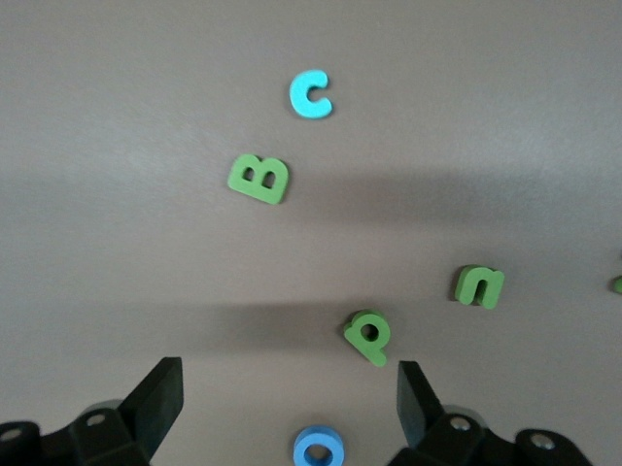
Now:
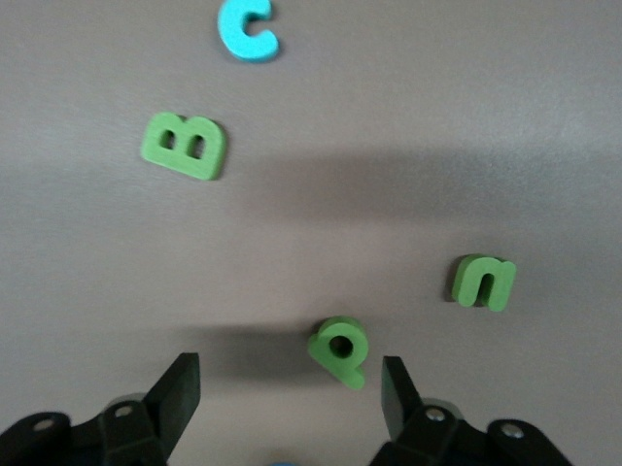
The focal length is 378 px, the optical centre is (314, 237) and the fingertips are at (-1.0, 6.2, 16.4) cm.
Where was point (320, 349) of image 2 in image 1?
[353, 334]
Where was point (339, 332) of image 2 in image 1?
[368, 321]
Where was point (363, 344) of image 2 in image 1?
[386, 331]
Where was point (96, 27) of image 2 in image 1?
[198, 90]
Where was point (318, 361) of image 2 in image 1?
[352, 343]
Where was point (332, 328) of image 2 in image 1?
[363, 318]
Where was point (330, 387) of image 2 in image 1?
[360, 364]
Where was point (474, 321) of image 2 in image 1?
[472, 317]
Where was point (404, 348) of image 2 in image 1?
[417, 336]
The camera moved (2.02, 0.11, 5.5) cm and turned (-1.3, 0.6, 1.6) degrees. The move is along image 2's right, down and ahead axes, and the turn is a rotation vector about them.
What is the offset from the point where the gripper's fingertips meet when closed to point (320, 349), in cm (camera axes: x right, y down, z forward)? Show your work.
In image 1: (353, 334)
Lens distortion: small
Without the rotation = (353, 334) rotated by (1.3, -0.6, -1.6) degrees = (351, 324)
Disparity in x = 351 - 320 = 31 px
Pixels from centre = 351 - 314 = 37 px
Depth = (focal length · move right - pixels from centre · move ahead) / disparity = (378 · 2.02 - 37 · 5.5) / 31 = (763.56 - 203.5) / 31 = 560.06 / 31 = 18.1 cm
Right of the camera = (x - centre x) · depth / focal length = (320 - 314) · 18.1 / 378 = 0.3 cm
Down from the camera = (y - centre y) · depth / focal length = (349 - 237) · 18.1 / 378 = 5.4 cm
Offset = (right, down, depth) - fingertips = (0.3, 5.4, 18.1) - (-1.0, 6.2, 16.4) = (1.3, -0.8, 1.7) cm
Would the fingertips close on that exact spot? no
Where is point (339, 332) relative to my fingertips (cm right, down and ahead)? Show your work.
In image 1: (368, 321)
Lens distortion: small
Without the rotation = (368, 321) rotated by (1.3, -0.6, -1.6) degrees = (366, 310)
Disparity in x = 366 - 339 = 27 px
Pixels from centre = 366 - 314 = 52 px
Depth = (focal length · move right - pixels from centre · move ahead) / disparity = (378 · 2.02 - 52 · 5.5) / 27 = (763.56 - 286) / 27 = 477.56 / 27 = 17.7 cm
Right of the camera = (x - centre x) · depth / focal length = (339 - 314) · 17.7 / 378 = 1.2 cm
Down from the camera = (y - centre y) · depth / focal length = (332 - 237) · 17.7 / 378 = 4.4 cm
Offset = (right, down, depth) - fingertips = (1.2, 4.4, 17.7) - (-1.0, 6.2, 16.4) = (2.2, -1.8, 1.3) cm
Would the fingertips close on that exact spot? maybe
